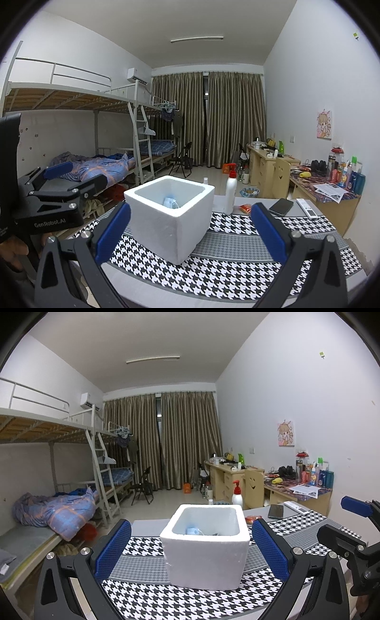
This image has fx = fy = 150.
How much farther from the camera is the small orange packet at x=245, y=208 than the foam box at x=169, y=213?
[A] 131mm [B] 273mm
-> B
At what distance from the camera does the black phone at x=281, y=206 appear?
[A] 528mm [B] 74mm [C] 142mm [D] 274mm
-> A
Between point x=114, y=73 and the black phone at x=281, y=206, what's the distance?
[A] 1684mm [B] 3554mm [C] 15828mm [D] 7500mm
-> B
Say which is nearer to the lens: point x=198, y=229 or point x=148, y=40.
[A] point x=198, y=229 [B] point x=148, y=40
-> A
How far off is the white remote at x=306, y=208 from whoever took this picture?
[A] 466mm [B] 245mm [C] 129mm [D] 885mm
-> A
